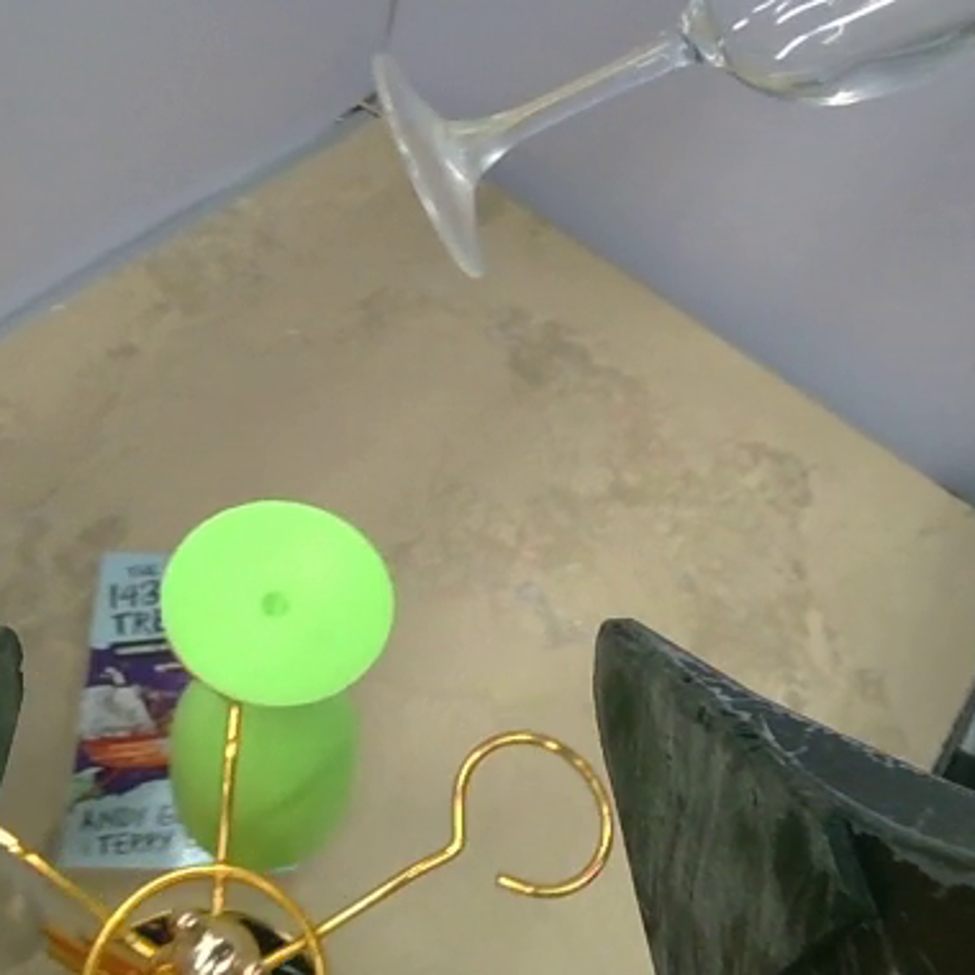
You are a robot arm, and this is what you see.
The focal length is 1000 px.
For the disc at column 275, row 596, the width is 74 mm.
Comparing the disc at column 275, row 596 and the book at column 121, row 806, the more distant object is the book.
